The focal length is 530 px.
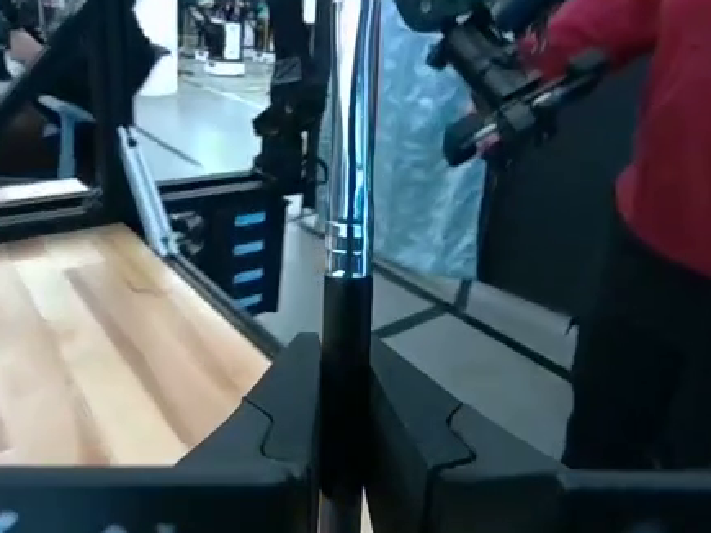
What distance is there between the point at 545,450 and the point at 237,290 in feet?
3.967

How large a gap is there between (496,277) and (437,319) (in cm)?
33.8

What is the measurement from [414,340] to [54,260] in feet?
5.344

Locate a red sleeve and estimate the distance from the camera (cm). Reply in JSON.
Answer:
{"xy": [600, 22], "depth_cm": 60.5}

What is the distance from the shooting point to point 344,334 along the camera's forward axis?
0.288ft

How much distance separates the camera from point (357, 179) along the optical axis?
0.279 ft

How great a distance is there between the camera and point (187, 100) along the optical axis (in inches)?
194.31

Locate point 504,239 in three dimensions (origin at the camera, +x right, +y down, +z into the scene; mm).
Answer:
(595, -109, 2233)

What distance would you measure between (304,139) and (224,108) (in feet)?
14.737

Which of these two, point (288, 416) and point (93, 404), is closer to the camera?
point (288, 416)

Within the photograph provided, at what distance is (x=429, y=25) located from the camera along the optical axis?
2.025ft

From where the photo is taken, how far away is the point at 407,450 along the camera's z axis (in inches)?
2.71

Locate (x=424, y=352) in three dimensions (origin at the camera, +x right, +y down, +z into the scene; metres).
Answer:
(0.240, 0.310, 1.947)

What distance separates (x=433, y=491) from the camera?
6.1 cm

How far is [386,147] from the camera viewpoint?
2.364m

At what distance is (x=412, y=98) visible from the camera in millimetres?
2224

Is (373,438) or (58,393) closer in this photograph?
(373,438)

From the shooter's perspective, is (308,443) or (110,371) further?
(110,371)
